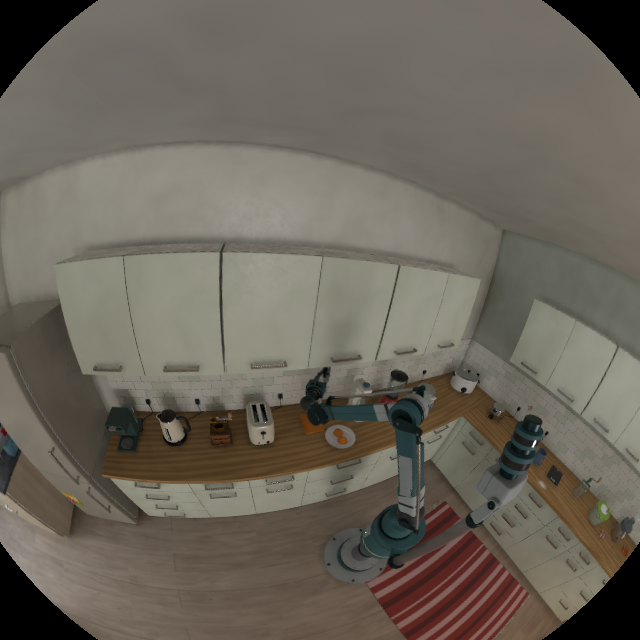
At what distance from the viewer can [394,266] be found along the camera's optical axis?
3.923 ft

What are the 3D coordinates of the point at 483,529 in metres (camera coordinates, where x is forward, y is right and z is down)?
(1.297, 1.701, 2.180)

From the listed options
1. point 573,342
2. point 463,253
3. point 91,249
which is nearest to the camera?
point 91,249

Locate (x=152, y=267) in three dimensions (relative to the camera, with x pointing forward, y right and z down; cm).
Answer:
(79.0, -69.9, -21.9)

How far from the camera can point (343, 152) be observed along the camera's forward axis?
3.307ft

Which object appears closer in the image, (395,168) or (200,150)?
(200,150)

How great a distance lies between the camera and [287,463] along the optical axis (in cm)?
128.2

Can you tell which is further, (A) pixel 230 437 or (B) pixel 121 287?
(A) pixel 230 437

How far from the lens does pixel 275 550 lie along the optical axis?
1243mm

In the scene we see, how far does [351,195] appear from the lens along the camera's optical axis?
126.5 cm

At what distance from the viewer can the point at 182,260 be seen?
831 mm

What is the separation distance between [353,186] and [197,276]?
39.83 inches

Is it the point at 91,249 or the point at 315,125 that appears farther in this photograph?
the point at 91,249

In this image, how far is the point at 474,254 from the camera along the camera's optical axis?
6.031 feet

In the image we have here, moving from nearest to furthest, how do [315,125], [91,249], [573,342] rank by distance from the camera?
[315,125]
[91,249]
[573,342]

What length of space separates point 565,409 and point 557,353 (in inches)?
25.85

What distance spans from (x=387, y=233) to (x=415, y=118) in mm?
971

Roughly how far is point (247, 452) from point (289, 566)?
3.784 feet

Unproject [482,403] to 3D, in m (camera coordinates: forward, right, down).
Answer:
(1.967, 1.725, 0.887)

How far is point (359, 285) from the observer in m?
1.172

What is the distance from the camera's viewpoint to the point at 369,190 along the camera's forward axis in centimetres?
128.4

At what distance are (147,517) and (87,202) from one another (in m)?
2.475

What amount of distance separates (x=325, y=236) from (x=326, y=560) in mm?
2438
